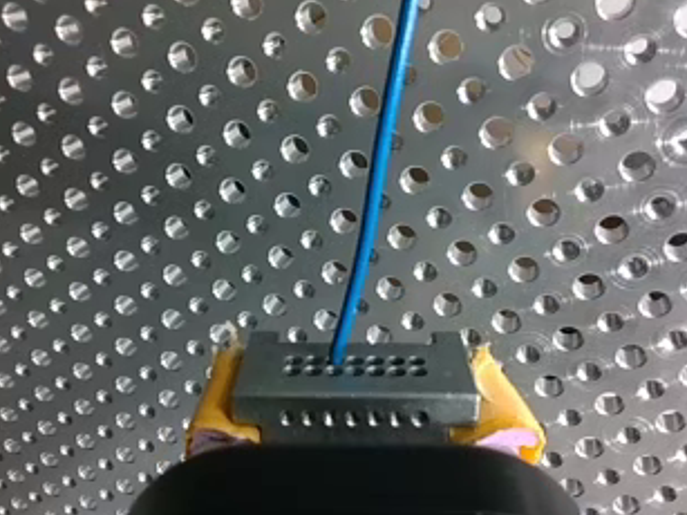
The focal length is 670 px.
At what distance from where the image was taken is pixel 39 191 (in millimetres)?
253

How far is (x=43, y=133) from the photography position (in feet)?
0.79

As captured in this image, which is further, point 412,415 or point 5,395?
point 5,395

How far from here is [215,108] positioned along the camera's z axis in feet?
0.72

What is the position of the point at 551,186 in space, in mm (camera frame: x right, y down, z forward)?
(62, -21, 202)

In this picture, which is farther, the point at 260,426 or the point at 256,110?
the point at 256,110

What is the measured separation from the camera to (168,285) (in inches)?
10.07

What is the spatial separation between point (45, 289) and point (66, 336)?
0.02m

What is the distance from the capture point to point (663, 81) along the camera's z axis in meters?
0.18

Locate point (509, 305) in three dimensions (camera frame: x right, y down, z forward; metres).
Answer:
(0.055, 0.016, 0.222)

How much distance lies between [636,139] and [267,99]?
0.11 metres

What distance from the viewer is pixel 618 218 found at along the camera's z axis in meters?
0.20

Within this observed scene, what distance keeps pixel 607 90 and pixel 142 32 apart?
0.14m

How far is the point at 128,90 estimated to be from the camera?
0.23 m

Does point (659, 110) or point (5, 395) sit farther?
point (5, 395)

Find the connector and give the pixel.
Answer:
(356, 384)

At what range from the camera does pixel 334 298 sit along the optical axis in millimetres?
239

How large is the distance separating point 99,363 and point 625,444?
0.683 feet
